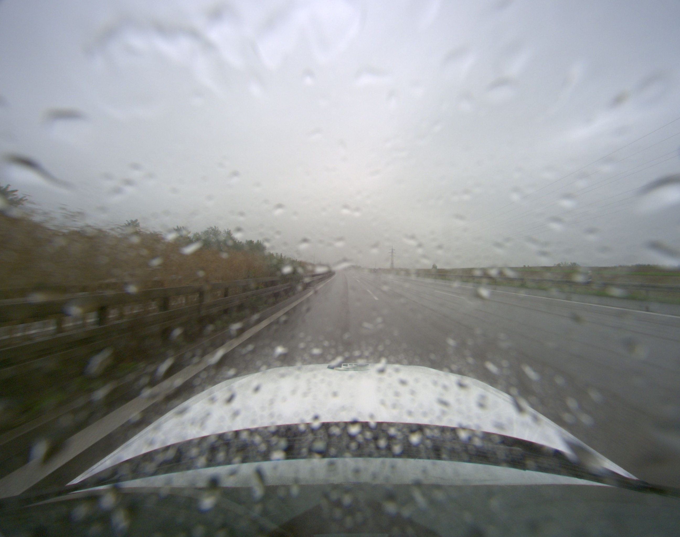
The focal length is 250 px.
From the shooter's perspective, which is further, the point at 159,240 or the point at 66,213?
the point at 159,240

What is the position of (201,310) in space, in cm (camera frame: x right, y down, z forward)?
(-324, 98, 576)

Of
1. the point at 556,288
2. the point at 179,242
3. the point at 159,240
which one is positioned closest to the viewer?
the point at 159,240

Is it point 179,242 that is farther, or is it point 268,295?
point 268,295

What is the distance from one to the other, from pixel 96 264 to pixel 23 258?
78 centimetres

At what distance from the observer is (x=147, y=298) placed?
4503 mm

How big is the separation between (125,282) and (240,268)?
4349 mm

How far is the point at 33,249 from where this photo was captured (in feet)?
11.1

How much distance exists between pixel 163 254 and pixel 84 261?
2.26 metres

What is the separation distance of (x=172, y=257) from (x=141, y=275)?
0.96 m

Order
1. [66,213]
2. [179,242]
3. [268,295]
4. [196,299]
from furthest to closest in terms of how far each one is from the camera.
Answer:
[268,295], [196,299], [179,242], [66,213]

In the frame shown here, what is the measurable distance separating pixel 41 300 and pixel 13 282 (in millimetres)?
339

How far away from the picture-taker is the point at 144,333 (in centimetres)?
391

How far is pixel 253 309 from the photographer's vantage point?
7768 mm

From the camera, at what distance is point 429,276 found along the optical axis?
41.9 meters

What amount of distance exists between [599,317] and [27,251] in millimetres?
12382

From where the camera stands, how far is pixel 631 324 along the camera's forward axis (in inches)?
259

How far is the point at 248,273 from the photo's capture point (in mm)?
10329

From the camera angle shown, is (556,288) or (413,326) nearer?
(413,326)

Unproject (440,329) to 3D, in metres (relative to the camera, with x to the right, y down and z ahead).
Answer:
(2.36, 1.51, 6.27)

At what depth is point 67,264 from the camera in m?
3.64

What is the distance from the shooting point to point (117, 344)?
3.57 metres

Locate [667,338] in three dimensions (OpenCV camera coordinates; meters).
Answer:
(6.65, 1.46, 5.25)
